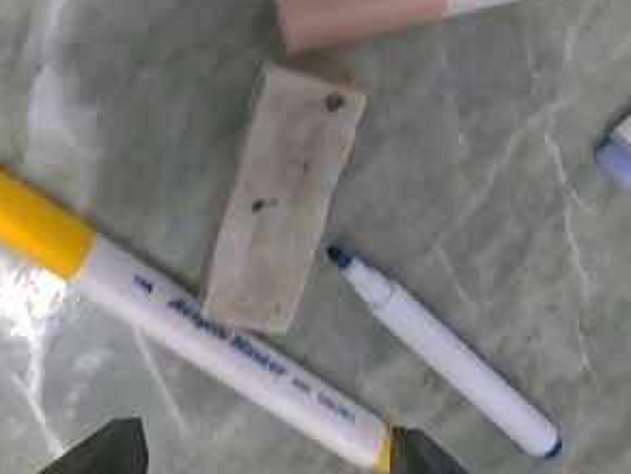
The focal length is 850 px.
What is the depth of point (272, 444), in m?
0.216
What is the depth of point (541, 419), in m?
0.219
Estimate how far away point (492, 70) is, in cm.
17.6
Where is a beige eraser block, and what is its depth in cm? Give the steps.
Position in the image: (300, 130)
Endpoints: (239, 324), (316, 77)
Size in pixels = sqrt((316 - 239)^2 + (324 - 77)^2) = 259 px
Actual size ≈ 5.4 cm
Distance = focal length * actual size / size in pixels = 850 * 5.4 / 259 = 17.7 cm
